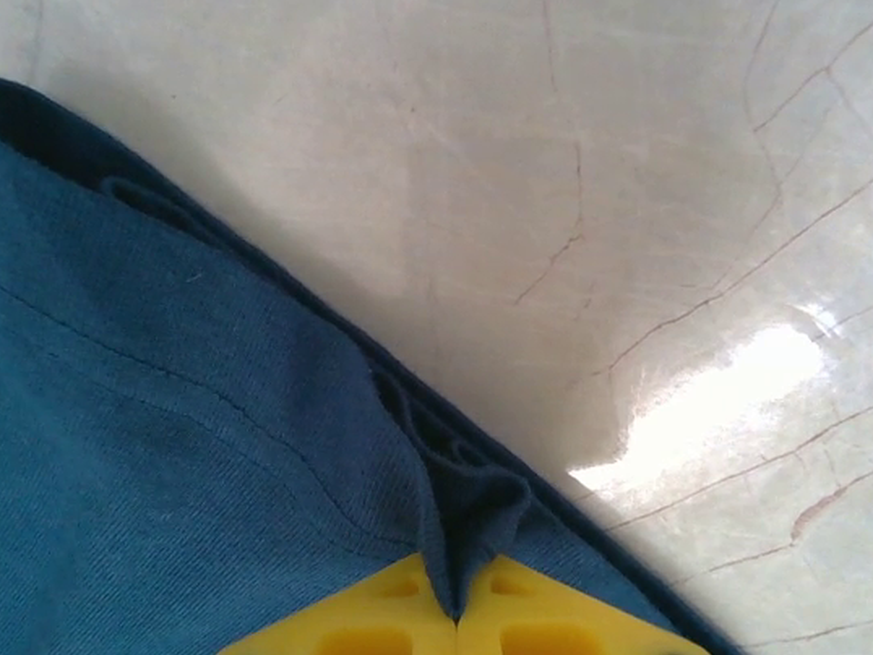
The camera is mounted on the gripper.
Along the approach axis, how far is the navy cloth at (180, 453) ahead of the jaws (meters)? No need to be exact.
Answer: approximately 0.01 metres
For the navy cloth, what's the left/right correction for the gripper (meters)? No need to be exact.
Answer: left 0.04 metres
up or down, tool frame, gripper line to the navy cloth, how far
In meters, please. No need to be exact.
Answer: up 0.02 metres
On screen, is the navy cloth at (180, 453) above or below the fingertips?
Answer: above
